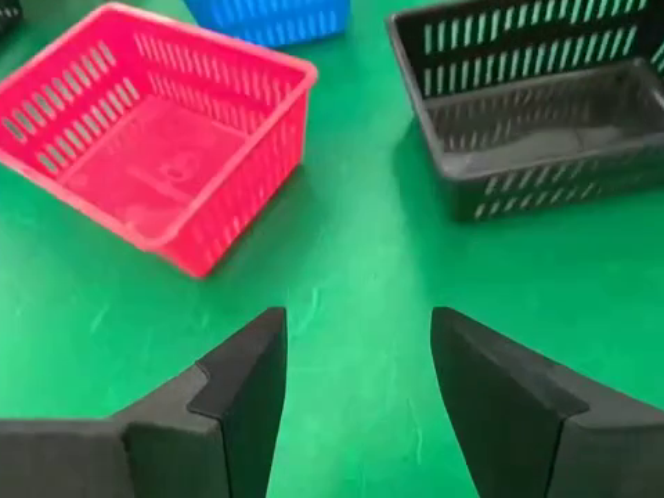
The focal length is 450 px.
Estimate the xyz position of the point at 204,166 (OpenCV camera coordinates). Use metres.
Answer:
(-0.074, -0.047, 0.256)

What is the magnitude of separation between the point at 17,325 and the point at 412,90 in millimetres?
222

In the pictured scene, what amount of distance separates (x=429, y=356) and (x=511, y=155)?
11.8 centimetres

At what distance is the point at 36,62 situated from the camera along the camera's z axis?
236 mm

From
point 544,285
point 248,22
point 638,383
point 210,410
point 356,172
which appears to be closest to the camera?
point 210,410

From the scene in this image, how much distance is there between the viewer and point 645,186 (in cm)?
20.9

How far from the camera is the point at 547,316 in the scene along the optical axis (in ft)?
0.637

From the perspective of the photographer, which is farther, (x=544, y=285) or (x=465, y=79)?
(x=465, y=79)

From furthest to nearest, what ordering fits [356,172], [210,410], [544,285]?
[356,172], [544,285], [210,410]

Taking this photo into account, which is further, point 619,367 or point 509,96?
point 509,96

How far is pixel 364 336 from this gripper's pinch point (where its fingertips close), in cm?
9.0

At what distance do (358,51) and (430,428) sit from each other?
235mm

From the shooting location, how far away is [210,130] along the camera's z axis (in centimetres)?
27.0

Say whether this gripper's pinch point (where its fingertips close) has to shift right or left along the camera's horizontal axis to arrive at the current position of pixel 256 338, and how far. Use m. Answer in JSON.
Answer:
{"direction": "left", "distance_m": 0.021}

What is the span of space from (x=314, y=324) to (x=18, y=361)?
0.471 feet

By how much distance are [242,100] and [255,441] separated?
0.677 ft

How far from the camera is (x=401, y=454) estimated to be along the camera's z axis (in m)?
0.172

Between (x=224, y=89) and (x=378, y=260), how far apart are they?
0.129 metres

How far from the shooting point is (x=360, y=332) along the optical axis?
0.651ft

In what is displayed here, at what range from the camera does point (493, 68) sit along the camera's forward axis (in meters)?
0.251

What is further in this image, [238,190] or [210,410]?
[238,190]

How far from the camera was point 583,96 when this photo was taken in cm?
25.2

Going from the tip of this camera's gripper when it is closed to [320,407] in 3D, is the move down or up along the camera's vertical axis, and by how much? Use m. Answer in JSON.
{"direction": "down", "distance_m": 0.045}

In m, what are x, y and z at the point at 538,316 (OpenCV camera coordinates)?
(0.088, 0.029, 0.195)

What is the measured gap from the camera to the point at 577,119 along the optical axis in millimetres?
245

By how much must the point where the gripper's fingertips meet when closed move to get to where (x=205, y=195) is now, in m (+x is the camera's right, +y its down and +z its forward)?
(-0.056, -0.041, 0.066)

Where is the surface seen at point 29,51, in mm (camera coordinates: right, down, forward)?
(-238, -155, 341)
